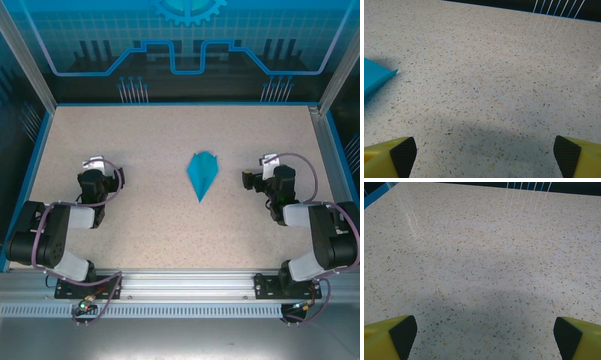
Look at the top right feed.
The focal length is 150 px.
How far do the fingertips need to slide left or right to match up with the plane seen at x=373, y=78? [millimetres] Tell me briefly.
144 mm left, more or less.
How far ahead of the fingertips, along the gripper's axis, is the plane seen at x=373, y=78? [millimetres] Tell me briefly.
105 mm.
